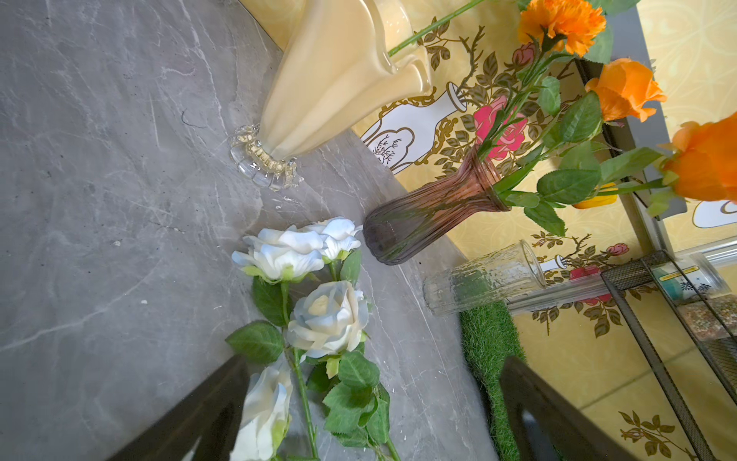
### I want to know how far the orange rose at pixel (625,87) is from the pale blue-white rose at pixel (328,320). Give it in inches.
Somewhere around 15.9 in.

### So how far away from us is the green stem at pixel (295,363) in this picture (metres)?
It's 0.266 m away.

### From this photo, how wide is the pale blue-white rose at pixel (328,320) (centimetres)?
Best guess: 7.6 cm.

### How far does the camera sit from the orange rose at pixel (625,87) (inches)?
Around 11.5 in.

